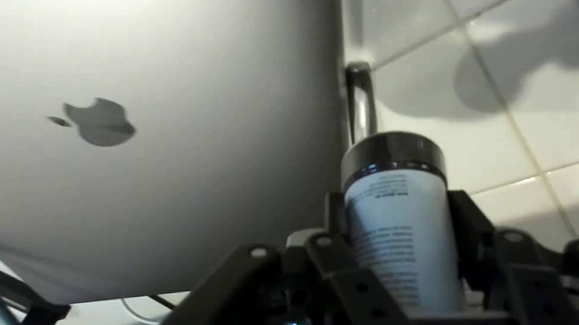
What depth does the camera see the pepper jar at <402, 248> at?
A) 23 cm B) 14 cm
=> B
quick q: the worktop at <469, 157> under 13 cm from the cam?
A) Yes B) No
=> B
Please report how much more distance separates the camera from the point at <96, 264> than from the point at <498, 93>.
A) 18 cm B) 10 cm C) 32 cm
=> B
From the point at <498, 93>, how far is the worktop at <469, 157>?
A) 17 cm B) 3 cm C) 5 cm D) 9 cm
=> C
Along the viewing direction, how far away is the rounded shiny handle at <363, 105>?
A) 24 cm B) 12 cm
=> A
